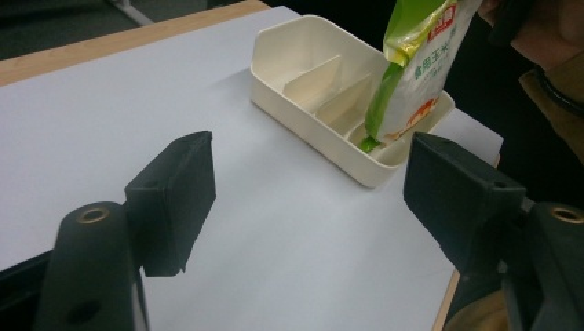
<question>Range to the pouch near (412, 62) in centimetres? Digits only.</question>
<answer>24.9</answer>
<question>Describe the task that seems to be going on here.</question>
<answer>A green and white bag seems to be being placed into, or lifted out of, a divided container on the table.</answer>
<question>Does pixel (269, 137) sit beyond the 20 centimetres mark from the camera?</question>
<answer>yes</answer>
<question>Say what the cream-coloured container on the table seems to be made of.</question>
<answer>It seems to be made of plastic.</answer>
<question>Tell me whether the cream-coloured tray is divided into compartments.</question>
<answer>Yes, the tray has dividers inside it.</answer>
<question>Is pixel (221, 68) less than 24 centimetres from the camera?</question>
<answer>no</answer>
